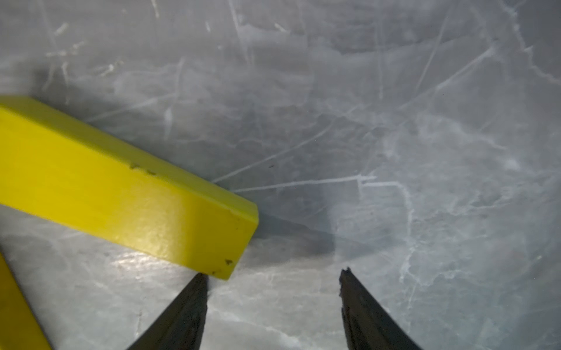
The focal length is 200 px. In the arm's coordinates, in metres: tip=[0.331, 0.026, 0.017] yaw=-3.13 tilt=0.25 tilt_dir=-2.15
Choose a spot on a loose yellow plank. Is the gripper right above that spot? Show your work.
Loose yellow plank: pixel (121, 187)
Going straight down, the gripper lands at: (273, 271)
Error right in the picture ~ -0.053 m
Error up in the picture ~ 0.051 m
Picture right, in the arm's axes = (cos(yaw), sin(yaw)) = (cos(-3.13), sin(-3.13)) = (-1.000, -0.012)
Picture up, in the arm's axes = (-sin(yaw), cos(yaw)) = (0.012, -1.000)
Move = error right * picture right + error up * picture up = -0.053 * (-1.000, -0.012) + 0.051 * (0.012, -1.000) = (0.054, -0.050) m
Goal = tip + move = (0.331, 0.026) + (0.054, -0.050) = (0.385, -0.024) m
Length of the move = sqrt(0.054**2 + (-0.050)**2) = 0.074 m
Lined up (within 0.02 m)? 0.074 >= 0.02, so no
